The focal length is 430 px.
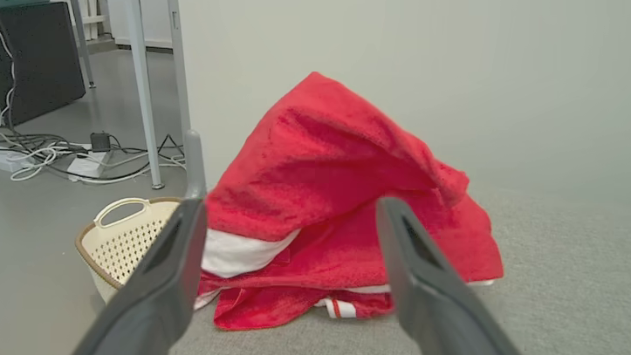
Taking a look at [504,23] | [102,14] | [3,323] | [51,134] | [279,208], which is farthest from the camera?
[102,14]

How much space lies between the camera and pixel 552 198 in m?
0.469

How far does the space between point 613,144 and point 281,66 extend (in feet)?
1.991

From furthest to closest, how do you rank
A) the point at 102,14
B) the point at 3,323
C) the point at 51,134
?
the point at 102,14
the point at 51,134
the point at 3,323

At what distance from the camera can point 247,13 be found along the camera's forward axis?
2.736 ft

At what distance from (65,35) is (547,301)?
206.0 centimetres

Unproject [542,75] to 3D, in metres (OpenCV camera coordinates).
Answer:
(0.376, -0.169, 0.716)

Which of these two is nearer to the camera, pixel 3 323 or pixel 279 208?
pixel 279 208

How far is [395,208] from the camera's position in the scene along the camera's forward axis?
0.337 ft

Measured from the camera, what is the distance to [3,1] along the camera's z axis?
1503 millimetres

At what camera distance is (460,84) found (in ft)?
2.503

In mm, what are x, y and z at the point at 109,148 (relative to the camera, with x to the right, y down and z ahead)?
(-677, -95, 1384)

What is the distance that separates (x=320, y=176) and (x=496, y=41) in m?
0.583

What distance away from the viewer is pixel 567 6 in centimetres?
66.5

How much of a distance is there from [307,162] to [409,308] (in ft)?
0.601

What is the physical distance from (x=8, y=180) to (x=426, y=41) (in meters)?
1.310

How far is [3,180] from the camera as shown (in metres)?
1.303

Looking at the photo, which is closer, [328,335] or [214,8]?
[328,335]

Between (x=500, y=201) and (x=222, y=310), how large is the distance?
0.319 meters

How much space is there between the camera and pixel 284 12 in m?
0.811

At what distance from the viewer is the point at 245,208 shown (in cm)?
27.8

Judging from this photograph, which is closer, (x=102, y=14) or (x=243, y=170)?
(x=243, y=170)

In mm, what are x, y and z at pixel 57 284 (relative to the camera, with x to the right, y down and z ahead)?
(-553, 231, 890)
